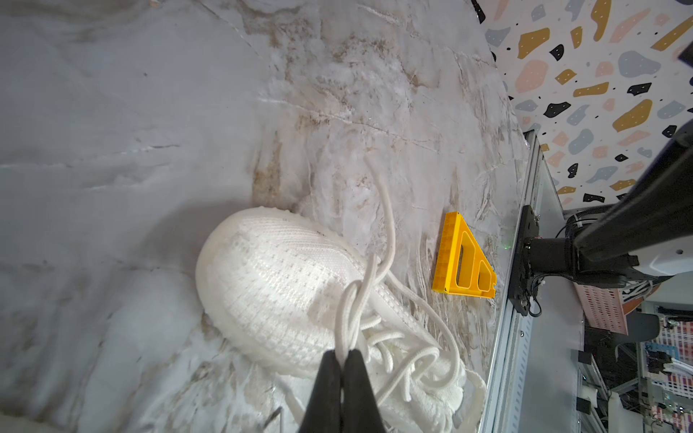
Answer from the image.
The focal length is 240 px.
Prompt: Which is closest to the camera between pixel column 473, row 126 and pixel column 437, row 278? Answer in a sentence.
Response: Between pixel column 437, row 278 and pixel column 473, row 126, the nearer to the camera turns out to be pixel column 437, row 278.

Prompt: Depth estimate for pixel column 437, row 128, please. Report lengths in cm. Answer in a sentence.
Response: From the lens, pixel column 437, row 128 is about 31 centimetres away.

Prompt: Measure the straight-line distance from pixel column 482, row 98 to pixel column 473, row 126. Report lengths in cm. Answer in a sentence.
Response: The actual distance between pixel column 482, row 98 and pixel column 473, row 126 is close to 7 centimetres.

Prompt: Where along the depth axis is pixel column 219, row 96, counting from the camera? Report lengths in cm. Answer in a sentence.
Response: From the lens, pixel column 219, row 96 is about 15 centimetres away.

